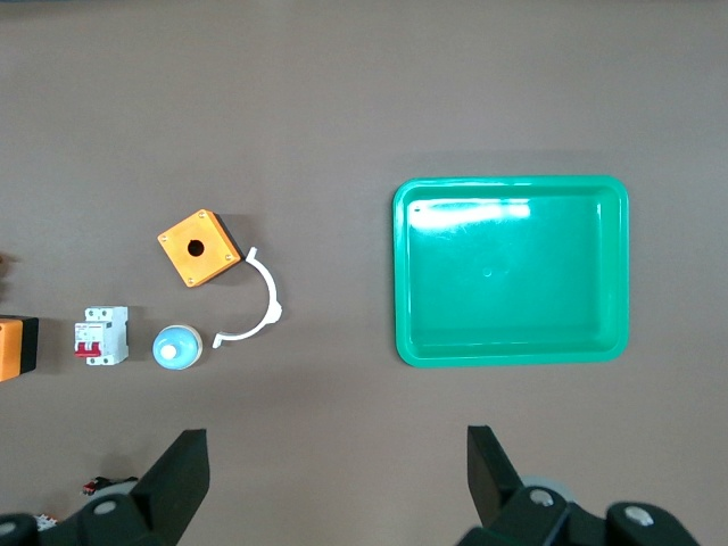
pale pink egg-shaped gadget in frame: no
the blue dome distance from viewpoint: 59.6 cm
